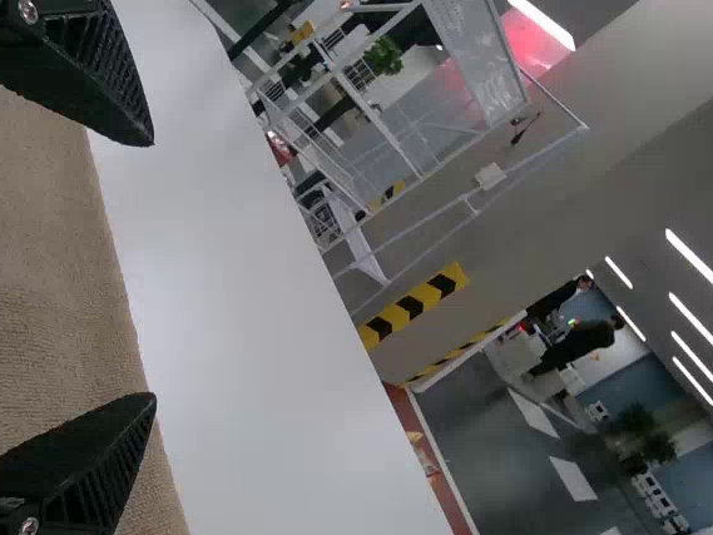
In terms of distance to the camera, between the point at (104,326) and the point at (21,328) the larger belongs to the point at (104,326).
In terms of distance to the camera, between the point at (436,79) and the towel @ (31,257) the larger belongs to the point at (436,79).
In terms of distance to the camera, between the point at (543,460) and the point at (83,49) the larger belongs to the point at (543,460).
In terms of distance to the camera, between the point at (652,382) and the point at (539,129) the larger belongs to the point at (652,382).
